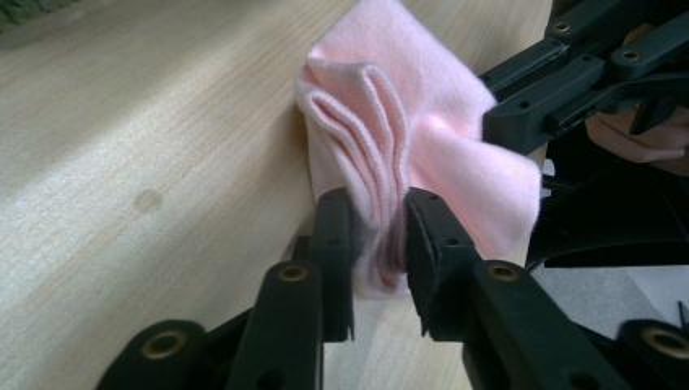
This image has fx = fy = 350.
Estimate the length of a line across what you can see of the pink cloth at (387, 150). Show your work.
True span: about 6.6 cm
Endpoints: (312, 187), (493, 99)
Span in pixels = sqrt((493 - 312)^2 + (187 - 99)^2) = 201 px
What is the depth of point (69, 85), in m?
0.085
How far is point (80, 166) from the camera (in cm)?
8.2
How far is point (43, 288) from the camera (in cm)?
7.3
